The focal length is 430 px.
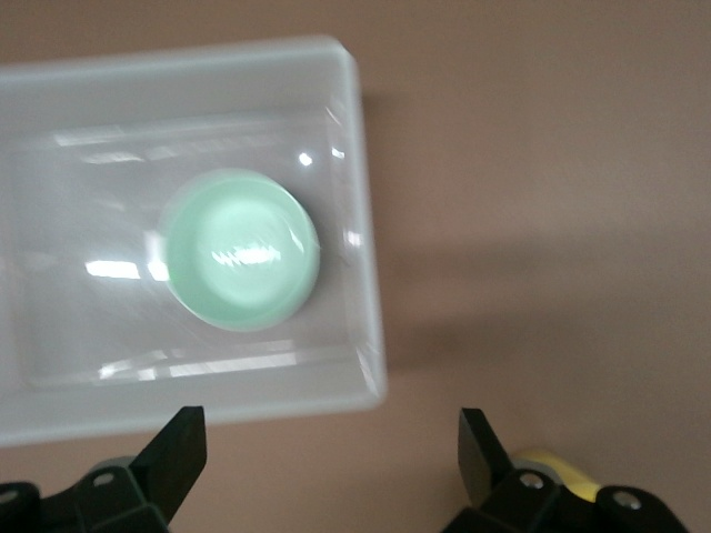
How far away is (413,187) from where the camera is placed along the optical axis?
0.384m

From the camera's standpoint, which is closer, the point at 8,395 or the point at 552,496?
the point at 552,496

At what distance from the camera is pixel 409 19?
14.94 inches

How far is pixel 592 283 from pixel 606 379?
0.090 meters

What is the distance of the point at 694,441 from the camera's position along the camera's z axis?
40.3cm

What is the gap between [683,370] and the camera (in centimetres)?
40.0

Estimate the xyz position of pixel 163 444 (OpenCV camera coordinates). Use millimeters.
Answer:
(-56, 50, 122)

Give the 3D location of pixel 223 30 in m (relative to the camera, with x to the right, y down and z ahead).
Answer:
(-0.118, -0.211, 0.374)

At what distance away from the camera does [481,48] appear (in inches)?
15.05

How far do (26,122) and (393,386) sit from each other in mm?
379

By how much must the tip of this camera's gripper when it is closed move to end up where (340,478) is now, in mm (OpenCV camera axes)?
(-7, 126, 227)

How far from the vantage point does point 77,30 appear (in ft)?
1.210

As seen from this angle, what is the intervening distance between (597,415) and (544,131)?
267mm

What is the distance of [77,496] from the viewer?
0.324 ft

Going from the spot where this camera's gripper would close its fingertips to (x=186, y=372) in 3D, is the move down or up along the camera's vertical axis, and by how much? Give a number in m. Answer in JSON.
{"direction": "down", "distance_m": 0.028}

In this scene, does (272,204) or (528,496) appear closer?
(528,496)

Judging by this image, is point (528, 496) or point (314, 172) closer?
point (528, 496)

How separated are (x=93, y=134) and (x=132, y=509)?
0.377m

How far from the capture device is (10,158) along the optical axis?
1.208 feet

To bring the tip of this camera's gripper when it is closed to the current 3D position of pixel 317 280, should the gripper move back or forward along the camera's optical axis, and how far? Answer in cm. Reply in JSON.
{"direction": "forward", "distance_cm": 21.9}

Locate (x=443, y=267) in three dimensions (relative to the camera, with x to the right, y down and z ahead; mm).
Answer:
(76, -4, 387)

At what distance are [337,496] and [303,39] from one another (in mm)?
412

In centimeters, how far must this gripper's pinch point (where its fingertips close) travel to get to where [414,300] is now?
23.4

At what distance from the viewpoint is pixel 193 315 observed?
0.380 metres

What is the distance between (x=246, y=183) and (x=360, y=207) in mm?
140
